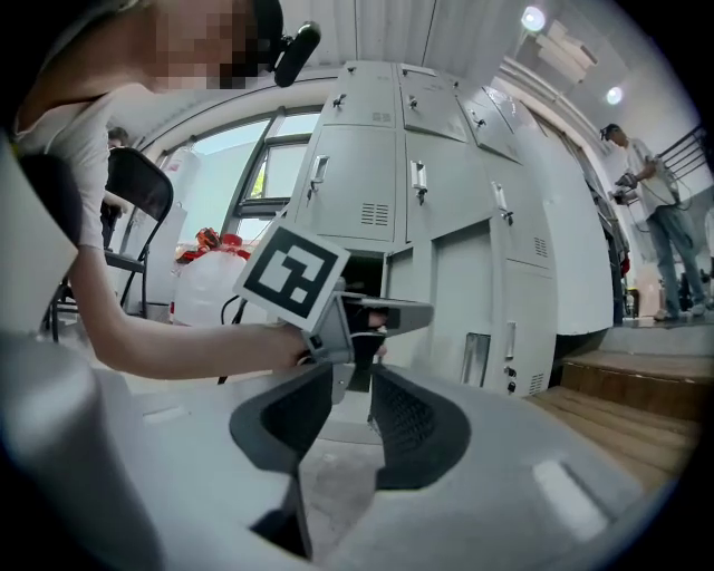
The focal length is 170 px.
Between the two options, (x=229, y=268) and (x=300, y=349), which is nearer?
(x=300, y=349)

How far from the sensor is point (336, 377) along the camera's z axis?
0.14m

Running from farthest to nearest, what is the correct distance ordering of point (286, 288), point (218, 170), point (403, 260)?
point (218, 170), point (403, 260), point (286, 288)

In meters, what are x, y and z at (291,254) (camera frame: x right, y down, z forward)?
(-0.046, -0.019, 0.113)

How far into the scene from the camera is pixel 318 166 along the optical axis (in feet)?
1.43

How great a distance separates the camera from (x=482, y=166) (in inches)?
16.81

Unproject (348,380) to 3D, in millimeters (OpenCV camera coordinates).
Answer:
(-8, 95, 148)

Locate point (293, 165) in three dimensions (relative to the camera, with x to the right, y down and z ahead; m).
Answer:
(-0.594, -1.105, 1.353)

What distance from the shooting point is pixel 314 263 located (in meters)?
0.12

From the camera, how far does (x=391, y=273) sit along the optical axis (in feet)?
1.28

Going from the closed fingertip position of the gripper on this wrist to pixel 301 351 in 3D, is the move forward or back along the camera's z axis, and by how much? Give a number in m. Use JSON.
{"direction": "forward", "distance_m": 0.041}

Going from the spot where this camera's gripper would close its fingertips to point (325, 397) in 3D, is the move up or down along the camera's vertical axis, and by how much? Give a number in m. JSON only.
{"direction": "down", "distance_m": 0.022}

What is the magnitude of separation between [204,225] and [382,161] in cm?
172.5

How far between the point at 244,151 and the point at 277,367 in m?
2.24

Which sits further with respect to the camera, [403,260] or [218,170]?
[218,170]

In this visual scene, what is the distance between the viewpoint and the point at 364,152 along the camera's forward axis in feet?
1.44

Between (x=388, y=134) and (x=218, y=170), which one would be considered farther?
(x=218, y=170)

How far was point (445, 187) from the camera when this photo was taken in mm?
414

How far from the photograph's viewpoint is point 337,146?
447mm

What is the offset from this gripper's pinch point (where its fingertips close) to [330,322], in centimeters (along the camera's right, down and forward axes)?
(-1.2, -2.4, 1.3)

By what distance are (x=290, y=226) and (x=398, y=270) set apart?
0.992 feet

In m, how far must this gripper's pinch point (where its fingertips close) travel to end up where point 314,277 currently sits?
0.06

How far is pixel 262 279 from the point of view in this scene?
107 millimetres

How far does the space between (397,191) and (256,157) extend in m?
1.64

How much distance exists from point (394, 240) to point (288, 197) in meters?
1.13

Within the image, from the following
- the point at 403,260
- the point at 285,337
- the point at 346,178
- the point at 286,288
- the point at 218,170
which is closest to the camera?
the point at 286,288

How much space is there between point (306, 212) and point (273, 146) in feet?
5.41
